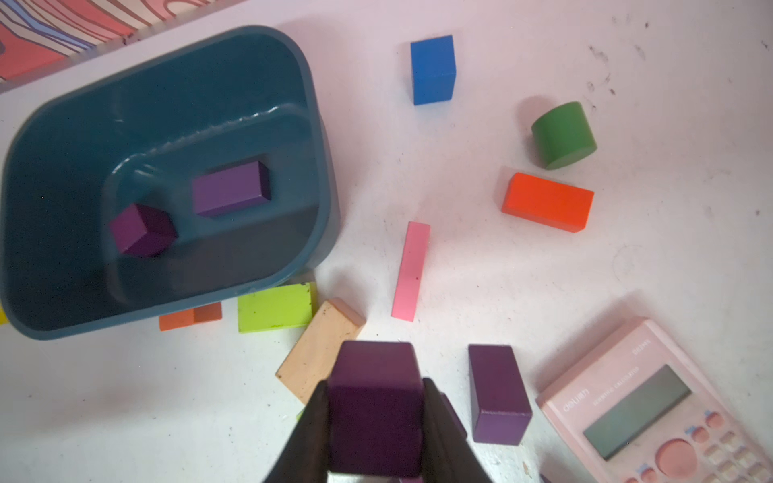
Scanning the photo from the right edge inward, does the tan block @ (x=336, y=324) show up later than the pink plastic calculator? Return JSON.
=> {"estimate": "yes"}
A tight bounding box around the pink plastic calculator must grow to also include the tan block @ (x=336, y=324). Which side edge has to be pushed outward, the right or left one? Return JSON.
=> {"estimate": "left"}
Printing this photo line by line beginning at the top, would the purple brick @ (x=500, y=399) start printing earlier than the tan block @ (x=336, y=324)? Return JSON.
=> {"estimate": "no"}
